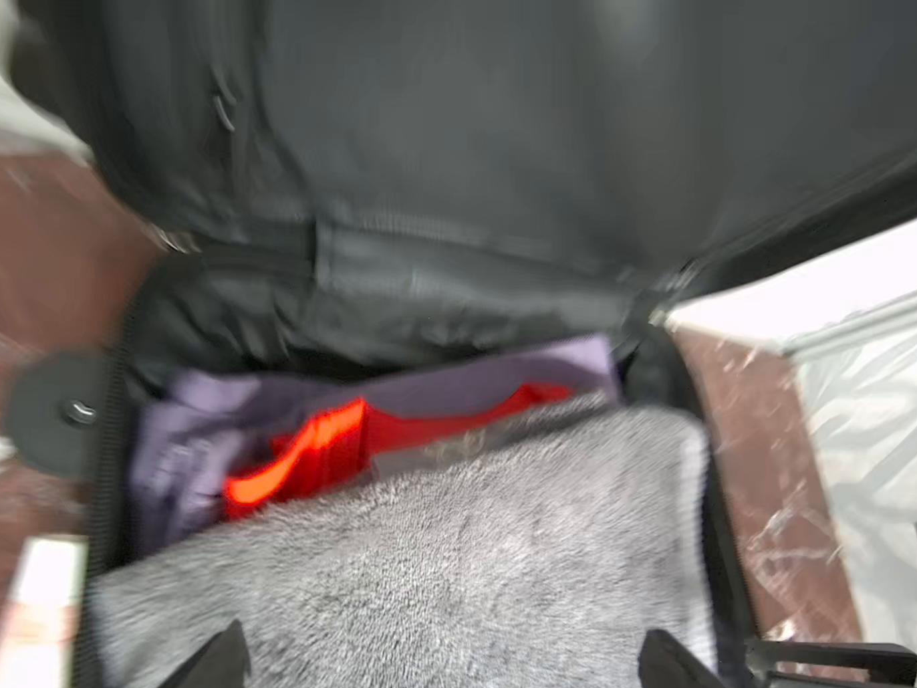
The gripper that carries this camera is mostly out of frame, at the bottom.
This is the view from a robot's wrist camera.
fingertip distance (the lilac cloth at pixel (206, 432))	14.1 centimeters
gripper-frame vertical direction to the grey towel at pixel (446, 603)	down
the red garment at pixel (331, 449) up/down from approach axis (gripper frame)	down 3.4 centimeters
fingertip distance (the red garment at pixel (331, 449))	14.5 centimeters
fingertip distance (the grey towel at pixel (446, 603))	12.6 centimeters
